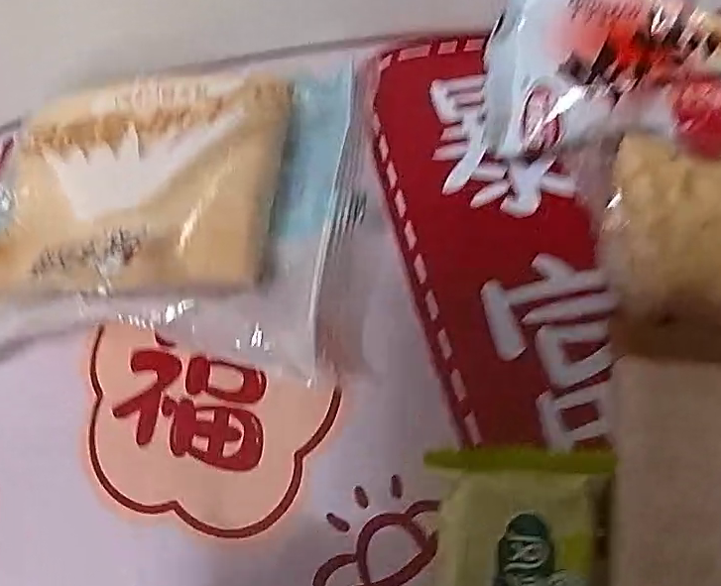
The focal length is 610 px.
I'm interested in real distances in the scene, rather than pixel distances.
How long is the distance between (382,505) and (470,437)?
0.031 meters

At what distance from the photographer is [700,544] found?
12.8 centimetres

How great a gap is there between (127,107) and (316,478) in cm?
14.9

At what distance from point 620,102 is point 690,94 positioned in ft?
0.086

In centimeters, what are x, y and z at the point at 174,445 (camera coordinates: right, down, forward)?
(-5.5, 4.2, 16.9)

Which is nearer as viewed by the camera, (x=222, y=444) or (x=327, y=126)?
(x=222, y=444)

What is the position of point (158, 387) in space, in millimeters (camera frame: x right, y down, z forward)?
(-62, 26, 178)

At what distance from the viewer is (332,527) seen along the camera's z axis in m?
0.153

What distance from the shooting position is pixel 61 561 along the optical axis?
0.506 feet

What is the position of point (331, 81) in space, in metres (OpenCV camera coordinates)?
(-0.013, -0.086, 0.236)

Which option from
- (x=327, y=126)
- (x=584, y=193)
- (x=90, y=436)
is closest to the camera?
(x=90, y=436)

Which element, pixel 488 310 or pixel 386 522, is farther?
pixel 488 310

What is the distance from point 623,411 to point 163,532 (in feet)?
0.437

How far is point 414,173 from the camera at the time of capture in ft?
0.687

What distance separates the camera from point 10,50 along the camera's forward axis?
0.691 feet

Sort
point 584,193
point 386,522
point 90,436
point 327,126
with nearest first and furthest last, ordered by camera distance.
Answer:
point 386,522 < point 90,436 < point 584,193 < point 327,126

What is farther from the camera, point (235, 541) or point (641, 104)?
point (641, 104)

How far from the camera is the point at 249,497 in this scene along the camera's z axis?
15.9 centimetres

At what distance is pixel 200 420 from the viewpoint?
0.172 meters

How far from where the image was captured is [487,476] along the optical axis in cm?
14.2

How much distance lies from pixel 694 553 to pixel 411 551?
7.5cm

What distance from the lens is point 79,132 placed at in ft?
0.666

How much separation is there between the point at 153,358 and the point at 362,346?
6.6cm
